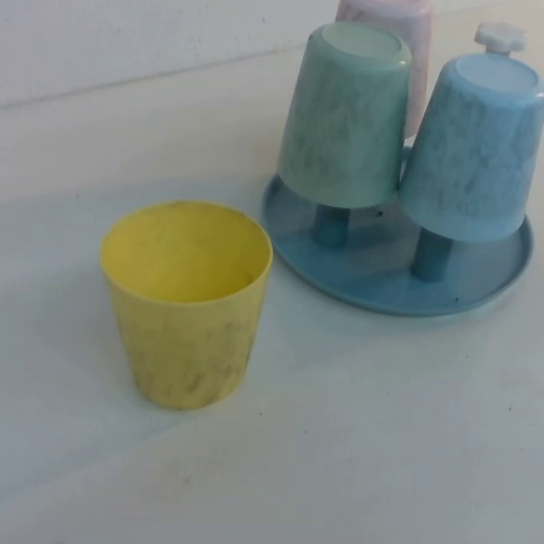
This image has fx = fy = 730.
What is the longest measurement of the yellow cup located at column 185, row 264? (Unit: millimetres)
It's 102 millimetres long.
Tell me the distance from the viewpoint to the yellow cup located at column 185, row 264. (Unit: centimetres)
About 38.0 centimetres from the camera.
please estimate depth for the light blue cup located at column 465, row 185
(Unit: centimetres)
The light blue cup located at column 465, row 185 sits about 39.7 centimetres away.
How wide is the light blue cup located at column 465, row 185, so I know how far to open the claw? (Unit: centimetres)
I'd say 6.7 centimetres.
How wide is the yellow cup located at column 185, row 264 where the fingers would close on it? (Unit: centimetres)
About 7.0 centimetres, judging by the image.
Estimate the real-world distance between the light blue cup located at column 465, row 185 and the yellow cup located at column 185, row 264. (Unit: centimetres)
Just about 15.5 centimetres.
